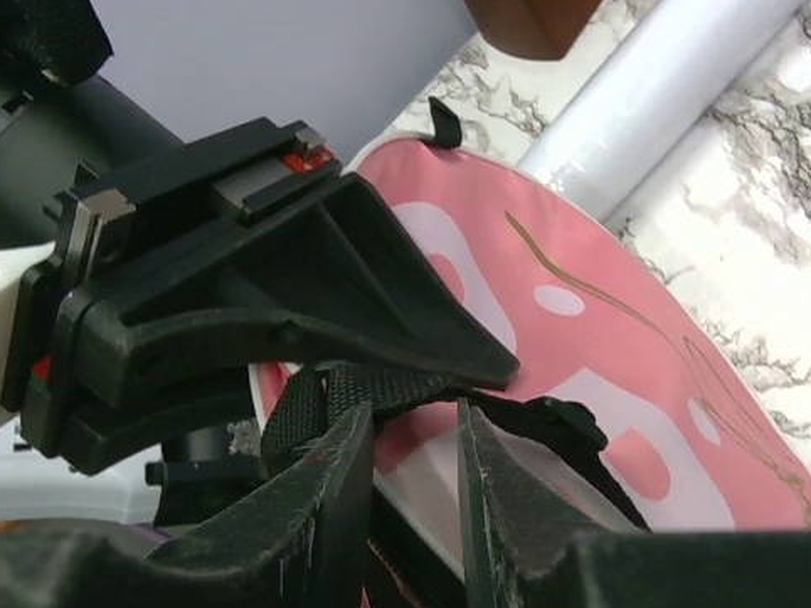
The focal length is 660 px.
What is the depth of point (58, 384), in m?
0.14
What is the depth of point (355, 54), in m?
0.58
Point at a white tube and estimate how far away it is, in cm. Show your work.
Location: (690, 63)
Endpoints: (654, 9), (732, 80)
Size in the image = sqrt((732 - 654)^2 + (80 - 9)^2) = 105 px
True size ≈ 6.4 cm
Distance from the camera = focal length * true size / size in the image = 660 * 6.4 / 105 = 40.2 cm
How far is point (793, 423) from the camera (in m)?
0.33
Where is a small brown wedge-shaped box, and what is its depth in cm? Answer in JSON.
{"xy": [547, 4], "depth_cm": 46.9}
